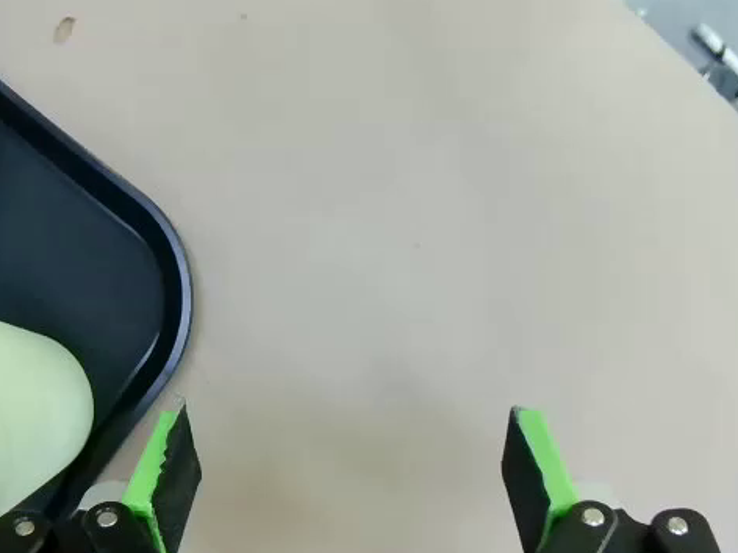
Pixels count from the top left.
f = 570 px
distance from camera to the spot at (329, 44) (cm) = 27.2
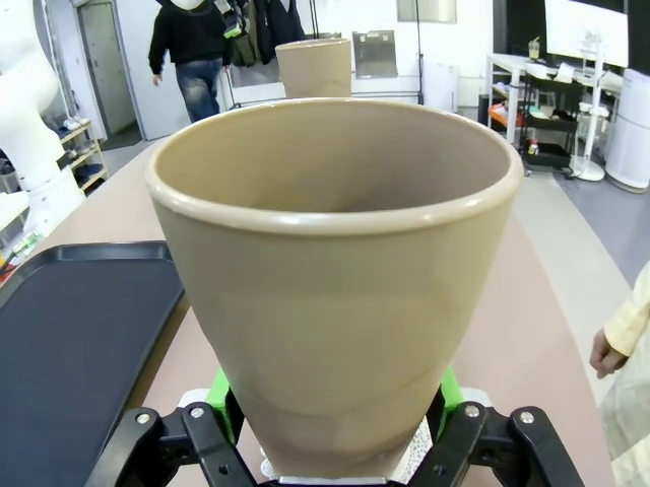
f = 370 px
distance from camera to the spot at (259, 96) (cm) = 373.5
